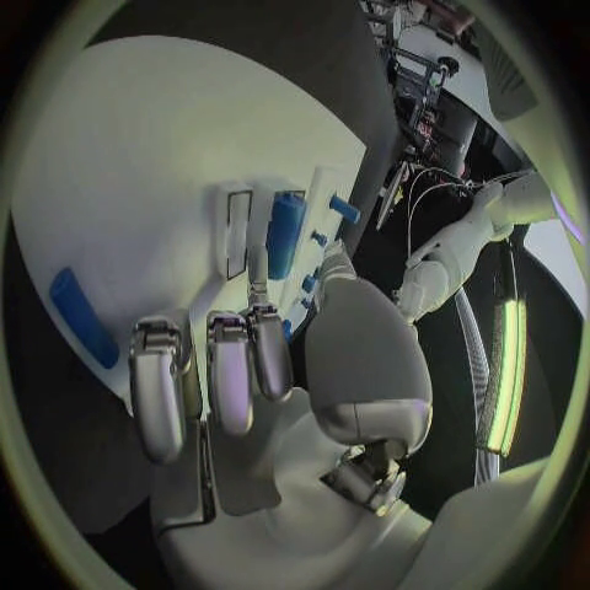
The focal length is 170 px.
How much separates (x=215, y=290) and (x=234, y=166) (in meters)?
0.081

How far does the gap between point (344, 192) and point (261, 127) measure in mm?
204

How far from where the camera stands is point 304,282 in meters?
0.285

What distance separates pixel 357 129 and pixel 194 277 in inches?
10.12

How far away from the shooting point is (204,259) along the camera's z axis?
4.25 inches

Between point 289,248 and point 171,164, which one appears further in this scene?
point 289,248

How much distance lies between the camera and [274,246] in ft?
0.432

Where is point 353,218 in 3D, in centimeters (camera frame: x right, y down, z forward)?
(8.4, -8.2, 20.4)

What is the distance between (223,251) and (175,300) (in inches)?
1.79

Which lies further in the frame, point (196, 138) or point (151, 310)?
point (151, 310)

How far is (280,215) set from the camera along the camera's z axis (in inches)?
4.60

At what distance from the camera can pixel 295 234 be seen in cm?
13.0

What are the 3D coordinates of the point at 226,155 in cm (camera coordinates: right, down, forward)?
(-3.9, -6.8, 8.2)

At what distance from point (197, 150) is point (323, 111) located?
0.127 metres

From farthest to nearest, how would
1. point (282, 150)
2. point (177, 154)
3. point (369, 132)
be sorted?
1. point (369, 132)
2. point (282, 150)
3. point (177, 154)

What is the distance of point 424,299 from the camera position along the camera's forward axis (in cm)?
25.8

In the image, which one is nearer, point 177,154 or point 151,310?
point 177,154

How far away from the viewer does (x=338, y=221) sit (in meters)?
0.303

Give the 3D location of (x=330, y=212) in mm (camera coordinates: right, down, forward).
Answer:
(59, -100, 234)

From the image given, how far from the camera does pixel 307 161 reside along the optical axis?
143 millimetres

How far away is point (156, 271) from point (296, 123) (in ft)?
0.447

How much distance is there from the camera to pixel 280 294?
0.801 feet

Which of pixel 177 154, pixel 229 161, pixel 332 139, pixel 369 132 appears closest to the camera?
pixel 177 154
